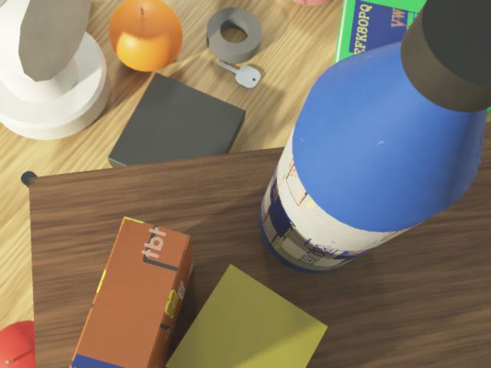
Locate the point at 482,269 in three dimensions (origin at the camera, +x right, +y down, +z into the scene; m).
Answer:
(0.143, 0.051, 0.299)

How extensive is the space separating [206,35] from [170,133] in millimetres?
130

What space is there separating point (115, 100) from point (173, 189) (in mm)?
268

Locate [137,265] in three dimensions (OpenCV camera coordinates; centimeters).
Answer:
(-4.3, 3.2, 19.7)

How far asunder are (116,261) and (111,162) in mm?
308

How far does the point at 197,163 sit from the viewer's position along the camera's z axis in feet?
1.00

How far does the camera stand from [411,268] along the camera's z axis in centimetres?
29.5

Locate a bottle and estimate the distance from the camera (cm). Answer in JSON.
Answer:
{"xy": [383, 140], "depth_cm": 14.3}

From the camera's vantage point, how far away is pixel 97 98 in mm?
496

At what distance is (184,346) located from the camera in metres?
0.22

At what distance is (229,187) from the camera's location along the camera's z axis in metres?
0.30

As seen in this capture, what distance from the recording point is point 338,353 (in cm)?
27.7

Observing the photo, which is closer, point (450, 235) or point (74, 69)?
point (450, 235)

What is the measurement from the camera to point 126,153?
19.10 inches

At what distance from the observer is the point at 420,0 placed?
1.879 feet

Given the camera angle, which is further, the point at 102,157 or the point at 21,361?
the point at 102,157

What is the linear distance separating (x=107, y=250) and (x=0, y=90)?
0.948 ft

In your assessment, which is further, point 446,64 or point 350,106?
point 350,106
